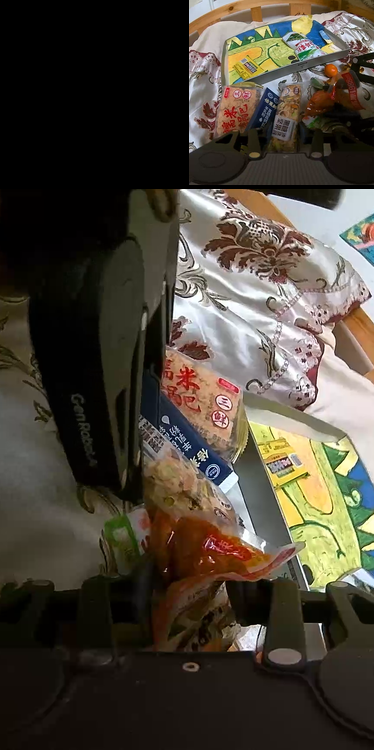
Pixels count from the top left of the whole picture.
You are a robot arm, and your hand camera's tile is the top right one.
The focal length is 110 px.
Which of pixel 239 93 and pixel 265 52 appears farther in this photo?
pixel 265 52

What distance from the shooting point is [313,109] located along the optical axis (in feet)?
0.515

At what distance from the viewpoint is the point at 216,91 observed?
0.237 m

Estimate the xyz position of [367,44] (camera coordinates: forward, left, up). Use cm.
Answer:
(27.5, -33.2, 19.4)

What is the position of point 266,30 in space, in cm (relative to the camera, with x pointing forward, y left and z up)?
(35.5, 6.1, 24.2)

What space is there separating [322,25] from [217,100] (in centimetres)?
40.7

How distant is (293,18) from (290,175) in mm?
510

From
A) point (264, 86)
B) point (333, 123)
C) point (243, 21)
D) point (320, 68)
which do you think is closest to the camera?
point (333, 123)

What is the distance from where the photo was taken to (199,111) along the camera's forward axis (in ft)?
0.550

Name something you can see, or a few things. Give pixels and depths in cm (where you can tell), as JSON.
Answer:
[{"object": "white-green packet", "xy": [303, 45], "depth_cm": 27.0}, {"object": "green-white packet", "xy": [313, 121], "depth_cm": 16.5}, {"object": "small orange fruit", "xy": [330, 68], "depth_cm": 22.0}, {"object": "yellow sachet", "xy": [248, 68], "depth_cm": 25.3}, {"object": "clear nut-bar packet", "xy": [287, 114]}, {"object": "wooden headboard", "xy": [227, 12]}]

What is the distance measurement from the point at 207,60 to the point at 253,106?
22.5 centimetres

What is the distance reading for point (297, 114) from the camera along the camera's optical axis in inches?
5.96

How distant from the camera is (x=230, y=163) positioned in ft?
0.143

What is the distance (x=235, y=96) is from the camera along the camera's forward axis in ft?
0.591

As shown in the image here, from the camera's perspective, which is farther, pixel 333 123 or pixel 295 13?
pixel 295 13

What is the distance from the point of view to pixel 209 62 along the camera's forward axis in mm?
253

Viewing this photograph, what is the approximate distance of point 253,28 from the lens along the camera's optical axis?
343 mm

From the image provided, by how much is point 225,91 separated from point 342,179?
20.6cm
